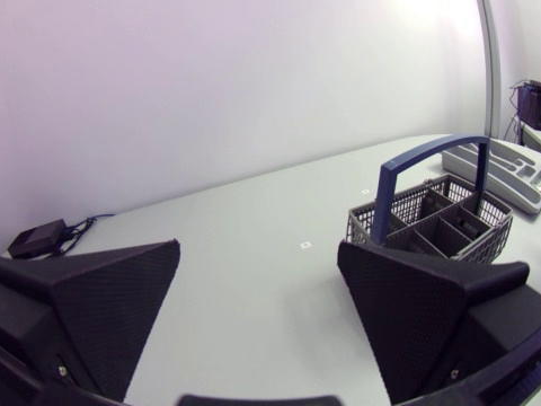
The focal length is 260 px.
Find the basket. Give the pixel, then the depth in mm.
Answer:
(433, 220), 309 mm

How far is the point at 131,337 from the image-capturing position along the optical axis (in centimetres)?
6.3

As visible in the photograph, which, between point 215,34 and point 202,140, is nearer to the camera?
point 215,34

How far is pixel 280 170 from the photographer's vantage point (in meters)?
0.802

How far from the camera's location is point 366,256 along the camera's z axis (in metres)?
0.086

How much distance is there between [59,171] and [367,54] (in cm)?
110.4

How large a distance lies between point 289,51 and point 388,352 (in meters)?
0.774

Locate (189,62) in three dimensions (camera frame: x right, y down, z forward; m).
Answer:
(-0.220, -0.384, 0.602)

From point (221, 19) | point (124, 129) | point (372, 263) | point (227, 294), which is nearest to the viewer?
point (372, 263)

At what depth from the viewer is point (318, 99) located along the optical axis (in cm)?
75.5

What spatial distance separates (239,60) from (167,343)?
2.277ft

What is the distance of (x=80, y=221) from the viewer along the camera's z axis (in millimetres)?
697

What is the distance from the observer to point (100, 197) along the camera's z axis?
2.261 feet

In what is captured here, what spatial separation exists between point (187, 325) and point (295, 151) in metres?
0.620

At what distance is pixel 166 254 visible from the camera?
88mm

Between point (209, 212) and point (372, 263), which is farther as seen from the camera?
point (209, 212)

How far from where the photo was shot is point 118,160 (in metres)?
0.660

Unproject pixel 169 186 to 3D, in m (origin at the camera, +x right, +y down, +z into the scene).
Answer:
(-0.310, -0.047, 0.743)
